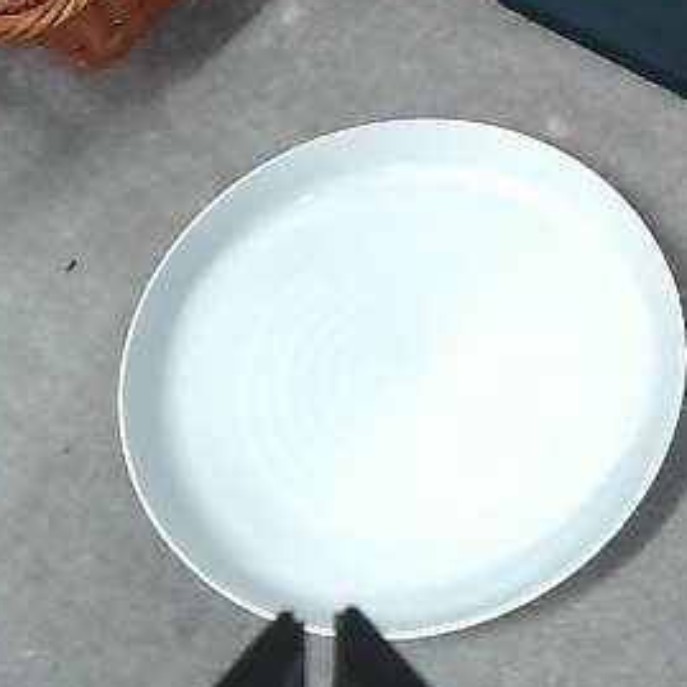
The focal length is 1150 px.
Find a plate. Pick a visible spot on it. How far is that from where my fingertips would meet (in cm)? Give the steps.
Where the fingertips would meet: at (323, 648), depth ~ 12.3 cm
Plate: at (404, 374), depth ~ 38.7 cm
Forward = object depth - fingertip depth = 38.7 - 12.3 = 26.4 cm
Right of the fingertips ~ 3.0 cm
Down from the fingertips ~ -2.9 cm
Total distance = sqrt(forward**2 + right**2 + down**2) = sqrt(26.4**2 + 3.0**2 + (-2.9)**2) = 26.7 cm
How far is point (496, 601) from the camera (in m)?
0.337
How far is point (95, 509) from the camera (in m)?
0.398
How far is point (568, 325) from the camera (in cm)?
37.9
